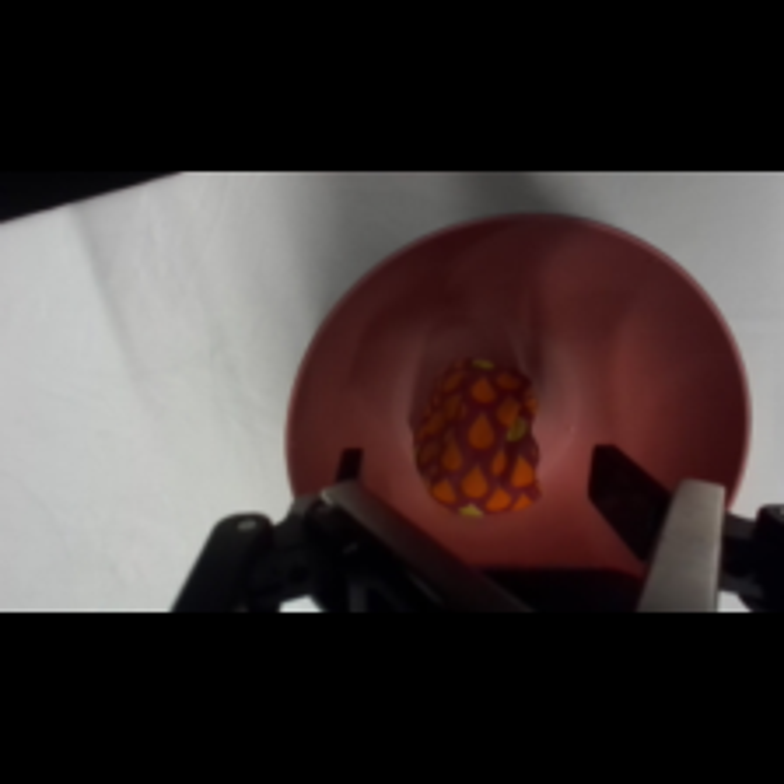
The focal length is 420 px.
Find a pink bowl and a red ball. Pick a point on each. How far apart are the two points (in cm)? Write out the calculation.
Pink bowl: pixel (596, 299), depth ≈ 17.5 cm
Red ball: pixel (477, 439), depth ≈ 16.5 cm
Difference in the image plane ≈ 7.6 cm
Depth difference = 17.5 - 16.5 = 1.0 cm
Total distance = √(difference in the image plane² + depth difference²) = √(7.6² + 1.0²) = 7.7 cm
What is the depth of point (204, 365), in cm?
21.7
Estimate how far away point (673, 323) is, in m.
0.158
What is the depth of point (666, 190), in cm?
18.9
